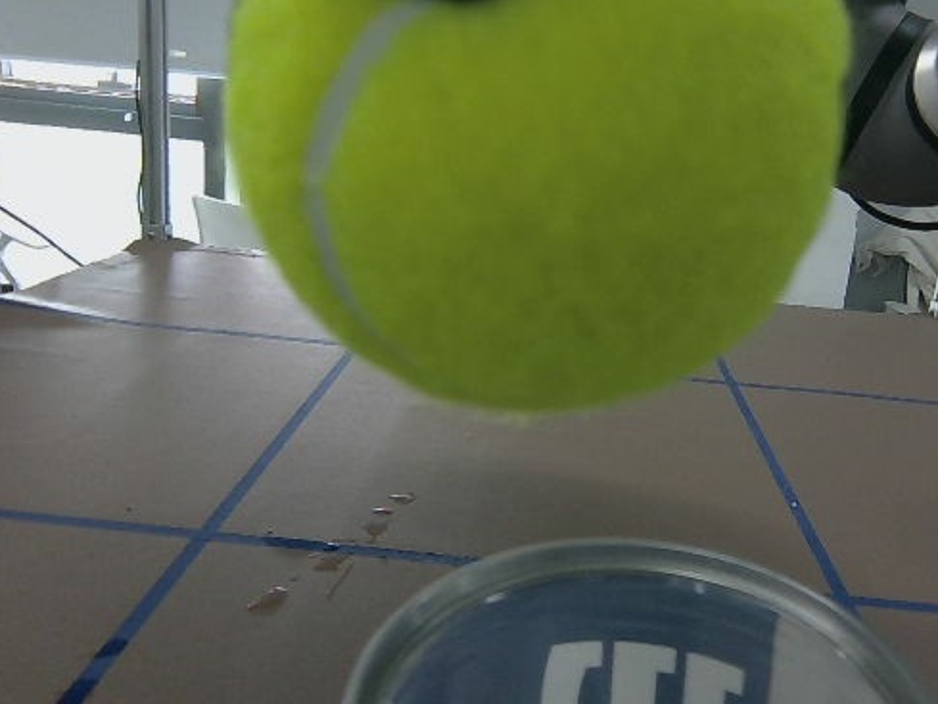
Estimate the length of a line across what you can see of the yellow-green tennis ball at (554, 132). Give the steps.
True span ≈ 7.1 cm
Endpoints: (260, 230), (848, 36)
Apparent span = sqrt((848 - 260)^2 + (230 - 36)^2) = 619 px
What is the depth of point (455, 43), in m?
0.08
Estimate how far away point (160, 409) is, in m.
0.73
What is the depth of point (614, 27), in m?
0.09
